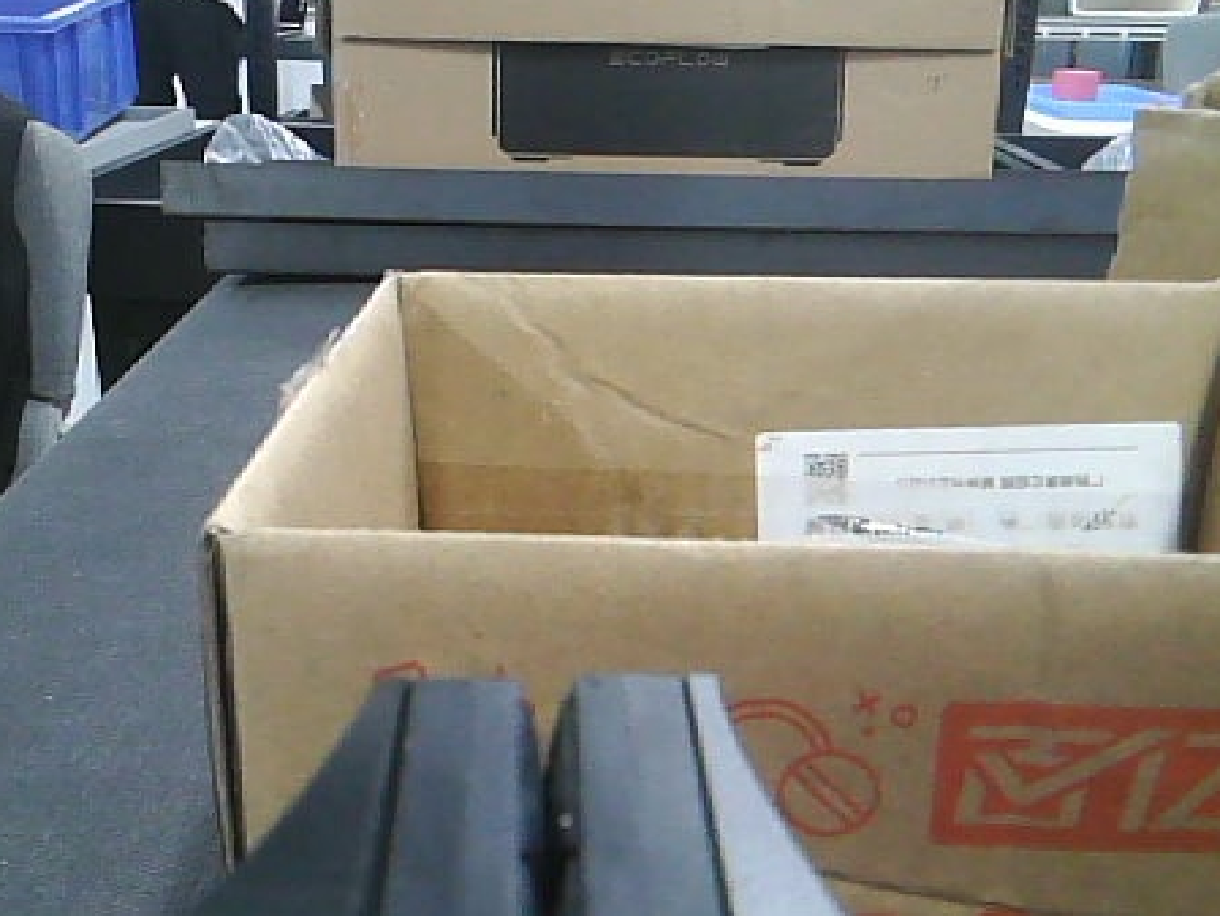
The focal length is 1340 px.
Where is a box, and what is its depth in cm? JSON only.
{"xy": [626, 9], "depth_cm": 92.3}
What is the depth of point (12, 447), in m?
1.112
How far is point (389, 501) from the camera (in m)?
0.312
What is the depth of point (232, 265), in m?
0.954
